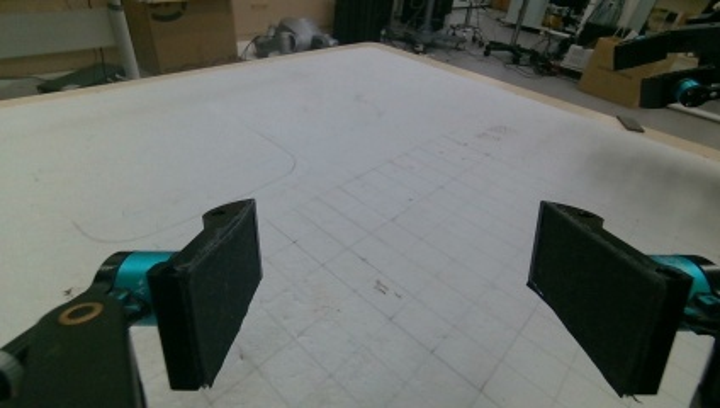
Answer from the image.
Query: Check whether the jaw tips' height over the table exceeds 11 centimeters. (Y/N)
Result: N
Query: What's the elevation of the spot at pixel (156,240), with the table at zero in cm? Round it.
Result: About 0 centimeters
